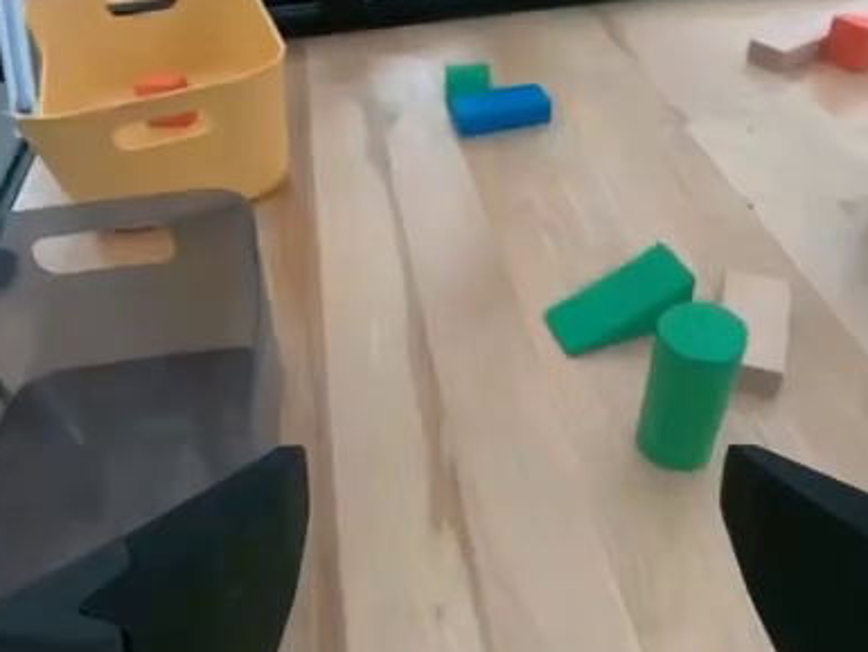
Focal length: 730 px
Would the gripper still be short of the green cylinder at (697, 353) after advancing 26 cm in the direction it points? Write 1 for yes and 0 for no. 0
In the image from the wrist camera, what shift lines the gripper up on the blue block at (512, 107) (centimetres)? Right: 3.3 cm, up: 3.7 cm.
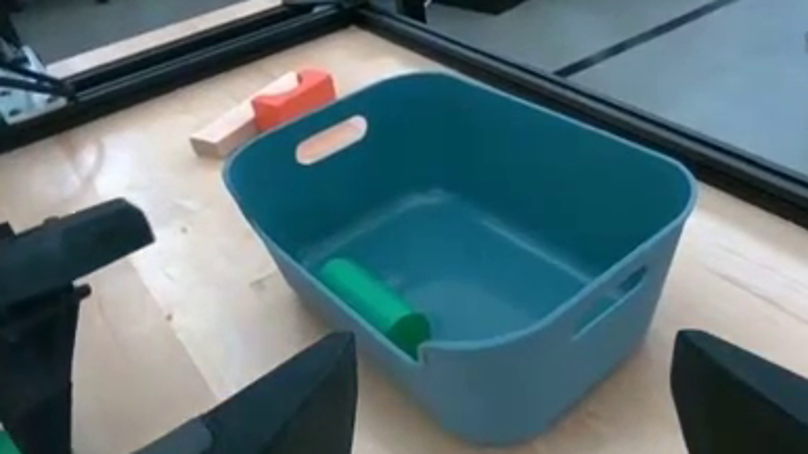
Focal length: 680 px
Would the gripper still be short of the teal bin at (507, 216) after advancing 50 cm in the direction it points? Write 1 for yes and 0 for no. 0
